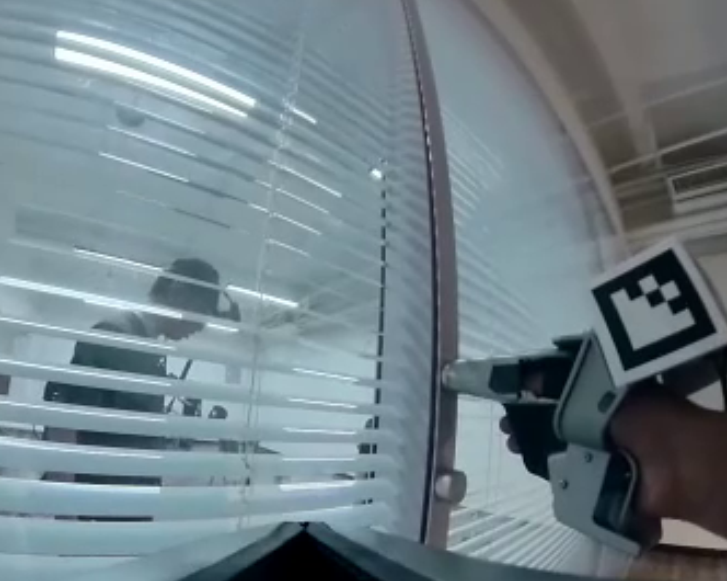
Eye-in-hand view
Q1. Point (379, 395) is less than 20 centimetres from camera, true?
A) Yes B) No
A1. B)

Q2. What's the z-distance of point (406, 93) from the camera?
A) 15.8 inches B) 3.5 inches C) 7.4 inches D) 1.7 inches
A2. A)

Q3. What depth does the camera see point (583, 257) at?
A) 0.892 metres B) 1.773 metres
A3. A)

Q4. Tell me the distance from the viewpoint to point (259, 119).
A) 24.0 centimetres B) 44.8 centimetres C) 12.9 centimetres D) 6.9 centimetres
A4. A)

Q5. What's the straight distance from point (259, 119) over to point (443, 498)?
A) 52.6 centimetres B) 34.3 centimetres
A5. B)

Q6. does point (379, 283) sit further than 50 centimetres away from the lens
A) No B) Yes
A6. A)

